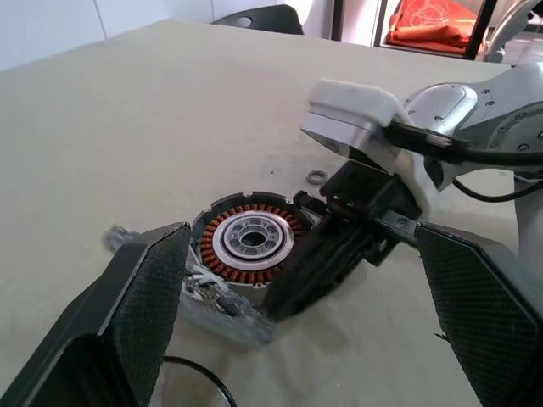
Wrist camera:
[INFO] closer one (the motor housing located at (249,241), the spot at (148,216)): the motor housing located at (249,241)
